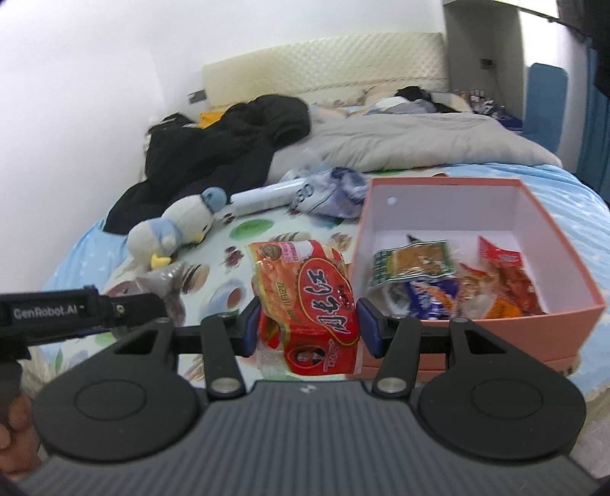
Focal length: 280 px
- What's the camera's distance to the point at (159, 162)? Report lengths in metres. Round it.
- 0.79 m
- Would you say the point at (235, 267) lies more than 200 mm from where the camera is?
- yes
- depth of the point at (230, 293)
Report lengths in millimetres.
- 493 mm
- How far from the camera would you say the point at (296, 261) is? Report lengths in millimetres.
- 137 mm
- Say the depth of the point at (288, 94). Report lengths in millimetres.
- 1854 mm
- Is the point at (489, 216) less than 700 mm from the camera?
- yes
